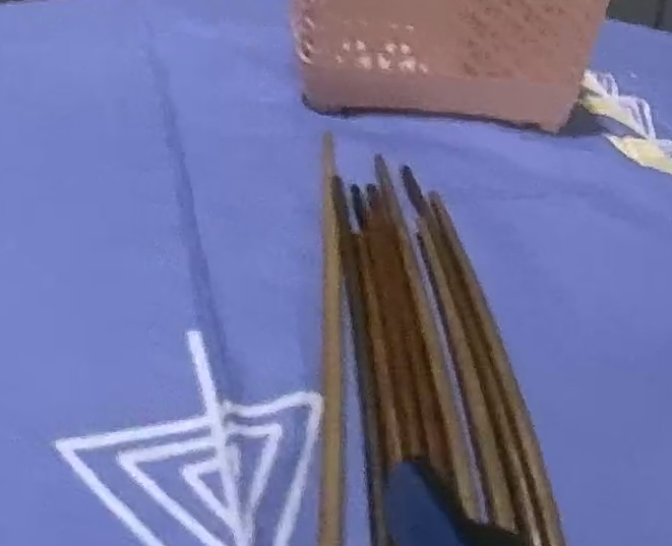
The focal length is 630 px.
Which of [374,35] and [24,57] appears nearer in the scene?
[374,35]

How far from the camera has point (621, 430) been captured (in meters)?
0.21

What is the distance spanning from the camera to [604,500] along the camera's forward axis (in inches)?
7.48

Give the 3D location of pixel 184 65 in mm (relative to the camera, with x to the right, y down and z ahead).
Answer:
(-81, -119, 336)

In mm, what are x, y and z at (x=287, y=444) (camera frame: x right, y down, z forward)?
(-14, 52, 187)

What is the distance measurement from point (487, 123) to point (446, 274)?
12.6 centimetres

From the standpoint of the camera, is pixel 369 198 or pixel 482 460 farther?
pixel 369 198

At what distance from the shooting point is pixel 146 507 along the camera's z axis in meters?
0.17

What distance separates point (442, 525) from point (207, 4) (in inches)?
15.93

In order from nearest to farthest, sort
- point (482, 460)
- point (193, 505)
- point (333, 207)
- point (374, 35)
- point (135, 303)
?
point (193, 505) → point (482, 460) → point (135, 303) → point (333, 207) → point (374, 35)

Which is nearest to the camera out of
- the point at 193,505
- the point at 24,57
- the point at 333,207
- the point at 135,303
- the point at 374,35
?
the point at 193,505

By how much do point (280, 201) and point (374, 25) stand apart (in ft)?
0.33

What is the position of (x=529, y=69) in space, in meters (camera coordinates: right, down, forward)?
(0.106, -0.104, 0.308)

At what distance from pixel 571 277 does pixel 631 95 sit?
220mm

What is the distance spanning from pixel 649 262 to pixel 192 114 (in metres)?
0.23

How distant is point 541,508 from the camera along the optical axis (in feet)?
0.59

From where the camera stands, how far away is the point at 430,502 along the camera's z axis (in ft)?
0.33

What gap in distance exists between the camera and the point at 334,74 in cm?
30.1

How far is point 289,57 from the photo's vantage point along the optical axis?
1.164 feet

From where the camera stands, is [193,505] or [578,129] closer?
[193,505]

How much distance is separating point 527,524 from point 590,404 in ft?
0.20

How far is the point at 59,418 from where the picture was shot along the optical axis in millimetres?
179

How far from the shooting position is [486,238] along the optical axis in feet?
0.87
